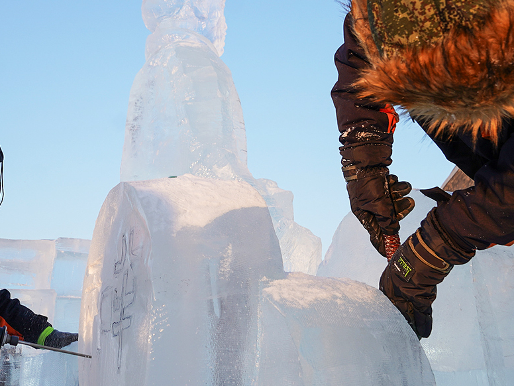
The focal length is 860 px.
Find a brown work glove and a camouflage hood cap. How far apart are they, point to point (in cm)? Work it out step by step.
Brown work glove: at (421, 272), depth ≈ 129.6 cm
Camouflage hood cap: at (478, 4), depth ≈ 93.5 cm
Gap across the image ≈ 34.7 cm
Depth gap = 129.6 - 93.5 = 36.1 cm
Total distance = sqrt(gap across the image^2 + depth gap^2) = sqrt(34.7^2 + 36.1^2) = 50.1 cm
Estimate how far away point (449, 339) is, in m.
1.511
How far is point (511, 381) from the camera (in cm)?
139.7
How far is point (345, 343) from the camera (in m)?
1.273
